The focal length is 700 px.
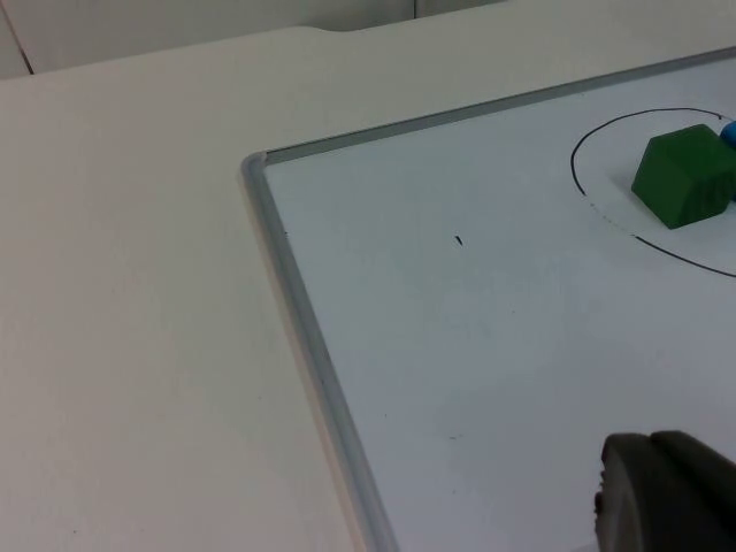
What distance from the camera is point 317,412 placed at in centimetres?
42.8

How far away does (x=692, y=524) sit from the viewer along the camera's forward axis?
0.087 meters

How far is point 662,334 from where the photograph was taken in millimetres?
461

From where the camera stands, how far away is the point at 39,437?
42.1 cm

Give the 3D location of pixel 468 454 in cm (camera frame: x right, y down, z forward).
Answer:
(5.5, 9.5, 40.6)

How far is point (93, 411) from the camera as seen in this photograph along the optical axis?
1.418 ft

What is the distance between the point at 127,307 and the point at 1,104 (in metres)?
0.296

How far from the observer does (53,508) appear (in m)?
0.392

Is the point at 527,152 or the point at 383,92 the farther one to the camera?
the point at 383,92

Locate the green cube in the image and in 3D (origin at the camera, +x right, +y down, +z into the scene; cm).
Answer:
(687, 177), at (21.6, -7.6, 48.9)

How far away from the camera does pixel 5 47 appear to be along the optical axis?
659 millimetres

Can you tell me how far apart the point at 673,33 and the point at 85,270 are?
59.5 cm

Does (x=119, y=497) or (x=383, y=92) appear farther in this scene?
(x=383, y=92)

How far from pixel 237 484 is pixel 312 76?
41.3 centimetres

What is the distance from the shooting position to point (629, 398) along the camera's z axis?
1.408 feet

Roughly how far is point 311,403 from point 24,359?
0.622ft

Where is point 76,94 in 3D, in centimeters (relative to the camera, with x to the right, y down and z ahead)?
(-27.2, -17.8, 65.4)

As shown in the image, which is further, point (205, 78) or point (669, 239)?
point (205, 78)
